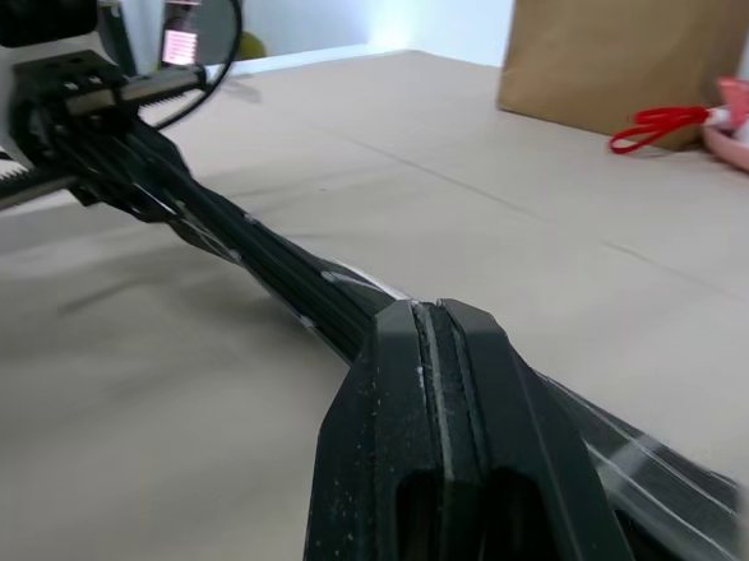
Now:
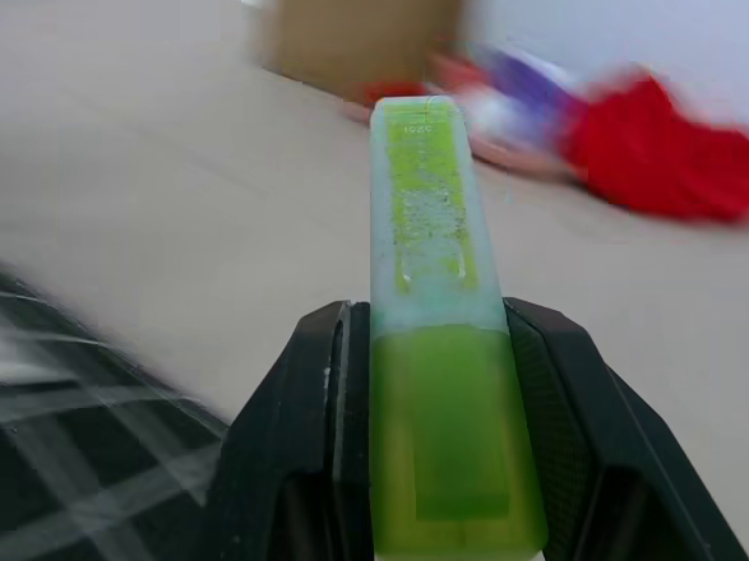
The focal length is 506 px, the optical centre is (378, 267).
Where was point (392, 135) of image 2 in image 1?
moved
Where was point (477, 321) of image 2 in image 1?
moved
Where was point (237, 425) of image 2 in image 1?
on the gripper
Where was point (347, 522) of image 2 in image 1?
on the gripper
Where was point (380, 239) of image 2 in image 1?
moved
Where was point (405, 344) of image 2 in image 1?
moved
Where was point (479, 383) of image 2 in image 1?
moved
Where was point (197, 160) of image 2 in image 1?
[470, 188]
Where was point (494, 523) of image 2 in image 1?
moved
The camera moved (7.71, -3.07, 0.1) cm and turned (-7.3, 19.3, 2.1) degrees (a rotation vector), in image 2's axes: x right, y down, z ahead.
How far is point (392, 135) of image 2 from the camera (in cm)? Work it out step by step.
Match in image 1: it moved, so can't triangulate
Estimated depth ≈ 11.9 cm
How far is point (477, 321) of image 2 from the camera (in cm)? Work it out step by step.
Match in image 1: it moved, so can't triangulate
Estimated depth ≈ 8.3 cm
